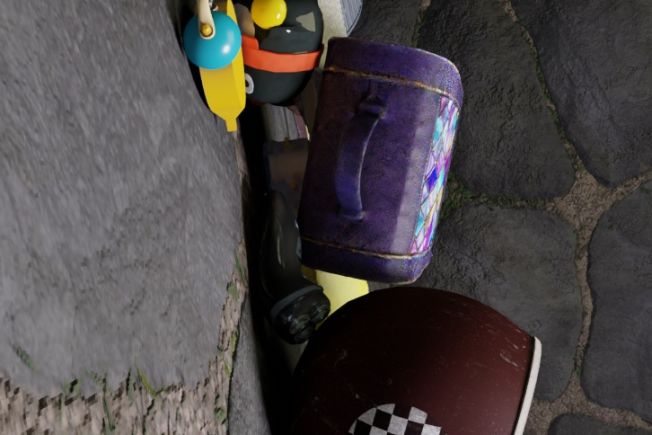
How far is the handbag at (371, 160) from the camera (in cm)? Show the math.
Opposite edges: (400, 44), (355, 279)
Actual span ~ 22.8 cm
Span in the image = sqrt((400 - 355)**2 + (279 - 44)**2) = 239 px
Focal length ~ 820 px
Distance from the camera = focal length * actual span / span in the image = 820 * 22.8 / 239 = 78.2 cm
